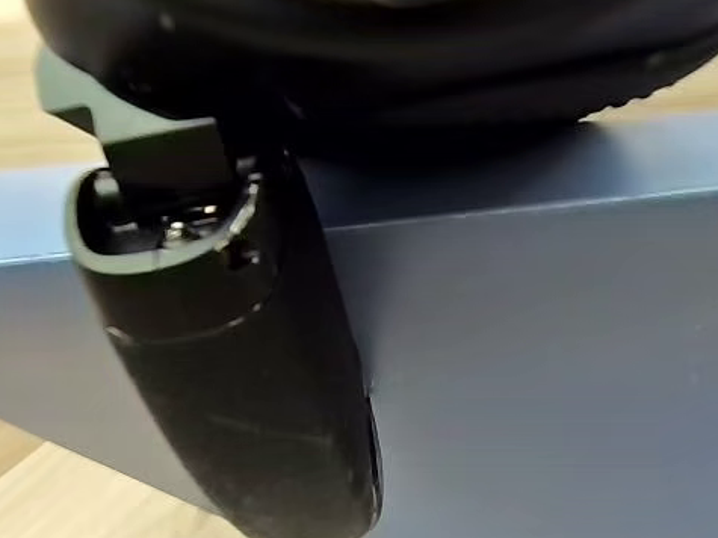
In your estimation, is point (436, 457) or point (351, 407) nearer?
point (351, 407)

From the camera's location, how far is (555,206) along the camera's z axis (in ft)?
0.231

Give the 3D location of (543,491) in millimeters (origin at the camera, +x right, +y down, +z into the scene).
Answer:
(45, 55, 111)

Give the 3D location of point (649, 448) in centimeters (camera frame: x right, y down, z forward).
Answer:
(6.4, 3.9, 9.9)

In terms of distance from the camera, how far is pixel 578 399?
93 millimetres

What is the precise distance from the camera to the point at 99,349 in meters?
0.101

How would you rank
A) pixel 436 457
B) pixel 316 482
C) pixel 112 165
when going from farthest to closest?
pixel 436 457
pixel 316 482
pixel 112 165

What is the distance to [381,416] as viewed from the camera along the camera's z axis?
0.100 meters

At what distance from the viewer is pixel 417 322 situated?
0.085 meters

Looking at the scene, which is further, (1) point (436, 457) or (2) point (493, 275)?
(1) point (436, 457)

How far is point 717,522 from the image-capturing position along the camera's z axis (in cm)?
11.1

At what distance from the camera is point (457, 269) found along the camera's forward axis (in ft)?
0.253

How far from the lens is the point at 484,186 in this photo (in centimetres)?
7.6

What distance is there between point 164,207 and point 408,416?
0.067 m

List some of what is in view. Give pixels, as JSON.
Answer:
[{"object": "blue folder", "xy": [609, 369]}]

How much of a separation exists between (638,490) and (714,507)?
0.79 inches

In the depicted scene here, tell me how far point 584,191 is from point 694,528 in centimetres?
10.2

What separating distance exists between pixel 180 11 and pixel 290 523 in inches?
3.32
